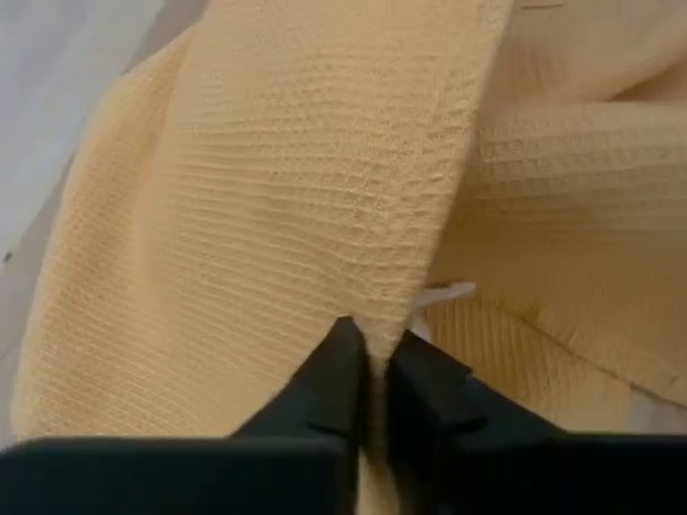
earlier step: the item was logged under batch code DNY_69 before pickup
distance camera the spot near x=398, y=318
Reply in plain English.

I'd say 9.5 centimeters.

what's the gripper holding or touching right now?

a yellow textured fabric

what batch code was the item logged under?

it was logged under batch code DNY_69.

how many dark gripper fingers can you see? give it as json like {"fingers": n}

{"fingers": 2}

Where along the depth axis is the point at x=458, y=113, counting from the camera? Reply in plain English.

Somewhere near 9.4 centimeters.

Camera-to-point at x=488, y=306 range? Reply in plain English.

About 19.3 centimeters from the camera.

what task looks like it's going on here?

the gripper seems to be handling a piece of fabric, maybe to fold or move it.

